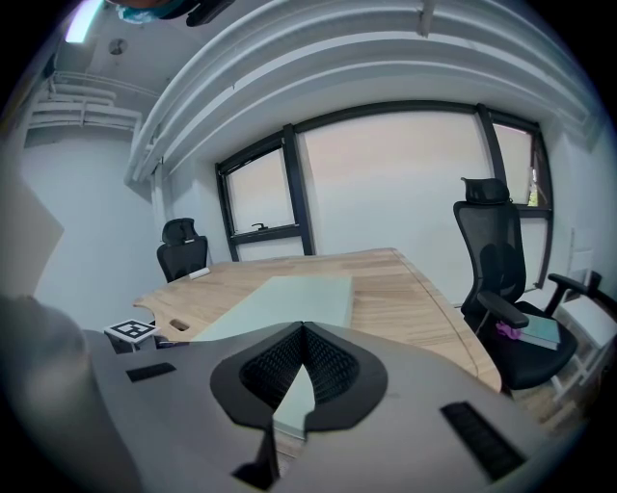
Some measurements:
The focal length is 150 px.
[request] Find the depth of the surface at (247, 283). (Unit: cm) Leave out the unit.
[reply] 59.6
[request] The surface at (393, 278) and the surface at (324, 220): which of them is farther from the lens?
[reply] surface at (324, 220)
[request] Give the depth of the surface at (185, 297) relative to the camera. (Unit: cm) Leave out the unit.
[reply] 52.3
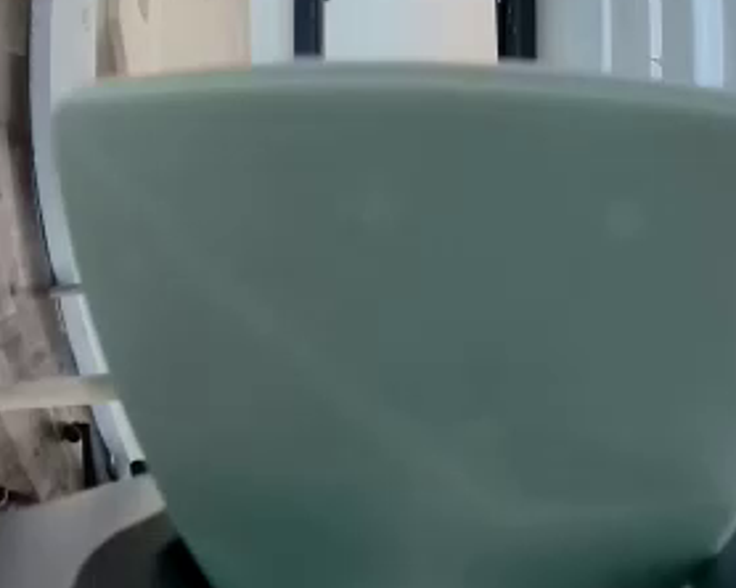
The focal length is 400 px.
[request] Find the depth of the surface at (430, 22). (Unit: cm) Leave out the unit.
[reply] 132.3
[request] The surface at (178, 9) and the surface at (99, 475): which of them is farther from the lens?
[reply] surface at (99, 475)
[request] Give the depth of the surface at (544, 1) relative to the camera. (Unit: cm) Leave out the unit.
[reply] 124.7
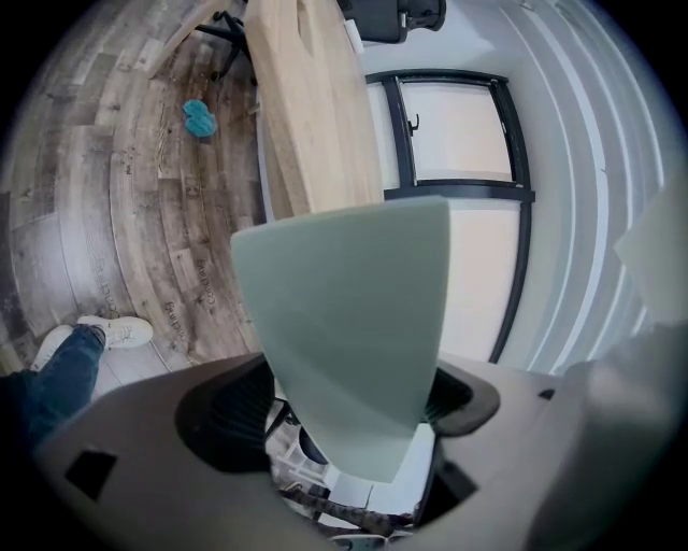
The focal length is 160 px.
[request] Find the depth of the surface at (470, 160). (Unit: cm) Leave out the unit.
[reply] 76.9
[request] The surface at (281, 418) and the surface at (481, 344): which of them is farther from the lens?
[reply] surface at (481, 344)
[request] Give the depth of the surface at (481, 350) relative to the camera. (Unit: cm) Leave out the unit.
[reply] 115.7
